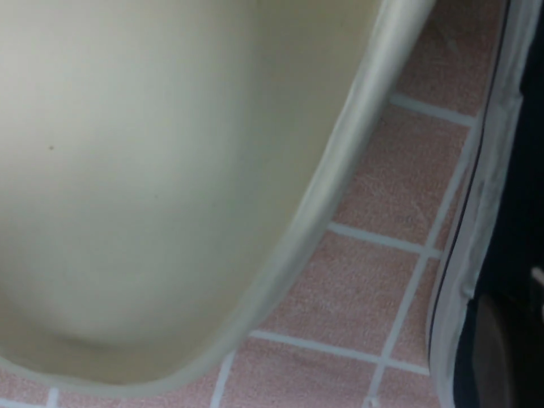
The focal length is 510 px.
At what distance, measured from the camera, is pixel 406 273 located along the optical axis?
0.532ft

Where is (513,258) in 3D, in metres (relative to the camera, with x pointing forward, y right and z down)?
(0.110, 0.053, 0.012)

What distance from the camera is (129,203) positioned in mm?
139

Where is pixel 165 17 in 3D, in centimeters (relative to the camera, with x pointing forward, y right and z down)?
(12.4, -2.5, -4.4)

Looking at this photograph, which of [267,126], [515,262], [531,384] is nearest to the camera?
[531,384]

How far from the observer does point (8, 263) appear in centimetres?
13.7

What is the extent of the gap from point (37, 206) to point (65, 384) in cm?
5.0

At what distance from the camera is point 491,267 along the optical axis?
0.12m

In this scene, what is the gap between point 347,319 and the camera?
0.17m

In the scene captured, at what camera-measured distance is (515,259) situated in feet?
0.36

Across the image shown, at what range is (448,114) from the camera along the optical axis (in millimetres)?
147

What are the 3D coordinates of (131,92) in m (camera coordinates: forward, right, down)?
(0.129, -0.034, -0.027)

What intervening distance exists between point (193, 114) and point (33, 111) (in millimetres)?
36

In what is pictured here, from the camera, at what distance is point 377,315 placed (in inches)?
6.57

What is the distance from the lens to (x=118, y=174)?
0.14 meters

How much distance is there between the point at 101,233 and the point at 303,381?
0.275ft

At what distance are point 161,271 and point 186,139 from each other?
0.04m

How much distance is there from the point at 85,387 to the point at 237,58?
0.322 feet

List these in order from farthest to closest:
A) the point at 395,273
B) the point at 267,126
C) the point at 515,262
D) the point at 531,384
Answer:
1. the point at 395,273
2. the point at 267,126
3. the point at 515,262
4. the point at 531,384

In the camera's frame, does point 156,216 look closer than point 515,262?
No

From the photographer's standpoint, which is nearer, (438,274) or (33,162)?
(33,162)

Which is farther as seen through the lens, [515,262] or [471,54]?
[471,54]

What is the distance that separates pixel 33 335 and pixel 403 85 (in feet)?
0.40
